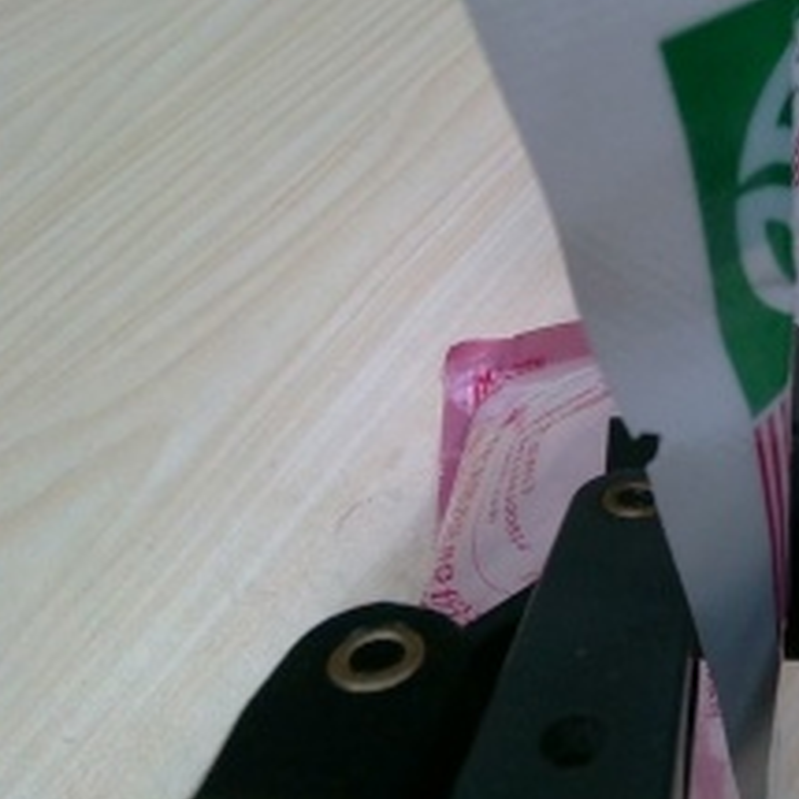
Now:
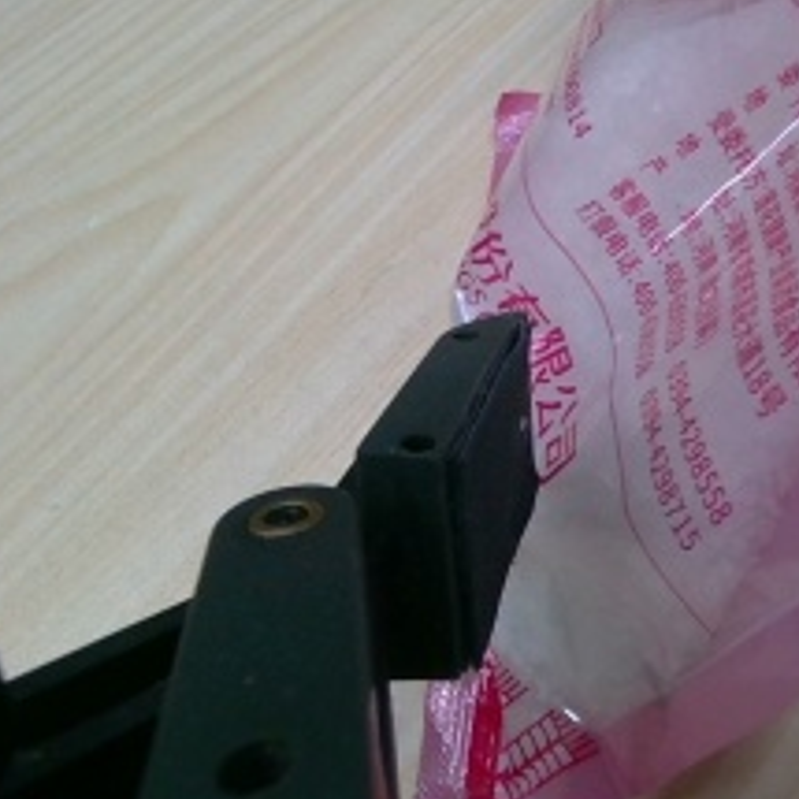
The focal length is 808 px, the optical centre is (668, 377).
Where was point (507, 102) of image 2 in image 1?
[458, 352]
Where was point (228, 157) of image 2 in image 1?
[208, 386]
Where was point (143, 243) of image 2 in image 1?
[133, 474]
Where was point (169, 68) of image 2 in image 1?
[146, 287]
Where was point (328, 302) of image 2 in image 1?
[306, 538]
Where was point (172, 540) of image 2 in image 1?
[179, 769]
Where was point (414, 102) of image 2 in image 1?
[375, 333]
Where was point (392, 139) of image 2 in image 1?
[356, 371]
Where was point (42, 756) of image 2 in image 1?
on the gripper
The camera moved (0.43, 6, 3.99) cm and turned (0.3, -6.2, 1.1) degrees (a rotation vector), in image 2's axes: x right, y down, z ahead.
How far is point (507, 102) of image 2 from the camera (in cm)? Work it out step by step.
Match in image 1: (458, 352)
Lens distortion: small
With the camera's turn undone = (458, 352) rotated by (-0.3, 6.2, -1.1) degrees = (549, 360)
Parallax in y = 360 - 102 = 258 px
Pixels from centre = 360 - 377 = -17 px
Depth = (focal length * move down - pixels from centre * move ahead) / parallax = (808 * 6 - (-17) * 3.99) / 258 = (4848 - (-67.83)) / 258 = 4915.83 / 258 = 19.1 cm
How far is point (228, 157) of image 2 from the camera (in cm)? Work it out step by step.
Match in image 1: (208, 386)
Lens distortion: small
With the camera's turn undone = (208, 386) rotated by (-0.3, 6.2, -1.1) degrees = (318, 397)
Parallax in y = 397 - 157 = 240 px
Pixels from centre = 397 - 377 = 20 px
Depth = (focal length * move down - pixels from centre * move ahead) / parallax = (808 * 6 - 20 * 3.99) / 240 = (4848 - 79.8) / 240 = 4768.2 / 240 = 19.9 cm
